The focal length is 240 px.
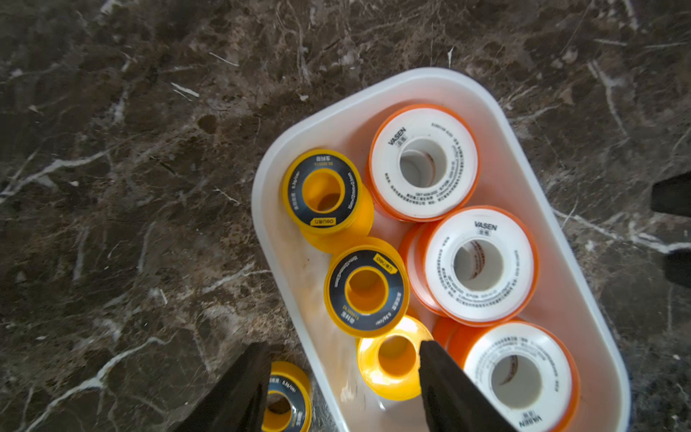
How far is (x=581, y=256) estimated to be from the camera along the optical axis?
0.210m

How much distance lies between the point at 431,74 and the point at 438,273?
11.6 centimetres

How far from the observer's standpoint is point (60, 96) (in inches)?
8.24

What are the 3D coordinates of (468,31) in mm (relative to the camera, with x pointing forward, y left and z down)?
(220, -115, -157)

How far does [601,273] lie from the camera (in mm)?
210

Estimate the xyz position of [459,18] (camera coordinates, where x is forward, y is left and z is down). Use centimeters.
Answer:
(22.1, -10.7, -16.9)

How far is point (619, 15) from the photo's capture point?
223 millimetres

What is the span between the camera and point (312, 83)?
0.704ft

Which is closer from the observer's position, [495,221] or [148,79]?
[495,221]

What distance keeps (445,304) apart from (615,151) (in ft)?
0.712

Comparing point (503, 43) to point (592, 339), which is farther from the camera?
point (503, 43)

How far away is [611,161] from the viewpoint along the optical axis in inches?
8.47

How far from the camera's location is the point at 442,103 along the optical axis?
16.1cm

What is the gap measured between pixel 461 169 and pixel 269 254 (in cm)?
13.1

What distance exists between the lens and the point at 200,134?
0.689 ft

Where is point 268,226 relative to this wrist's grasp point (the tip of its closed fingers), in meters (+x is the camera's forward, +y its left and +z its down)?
(0.051, 0.045, -0.044)

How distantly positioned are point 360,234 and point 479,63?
0.184 m

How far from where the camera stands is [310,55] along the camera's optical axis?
21.6 centimetres

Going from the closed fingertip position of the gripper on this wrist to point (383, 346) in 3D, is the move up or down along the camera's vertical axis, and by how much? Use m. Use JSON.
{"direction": "down", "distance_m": 0.044}

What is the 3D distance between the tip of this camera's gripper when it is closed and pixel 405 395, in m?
0.113

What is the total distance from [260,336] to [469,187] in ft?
0.626

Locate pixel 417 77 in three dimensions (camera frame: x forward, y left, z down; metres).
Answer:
(0.148, -0.046, -0.079)

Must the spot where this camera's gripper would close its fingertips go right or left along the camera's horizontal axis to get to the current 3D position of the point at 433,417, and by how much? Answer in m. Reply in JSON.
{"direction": "right", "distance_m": 0.031}

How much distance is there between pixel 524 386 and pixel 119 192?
335 millimetres
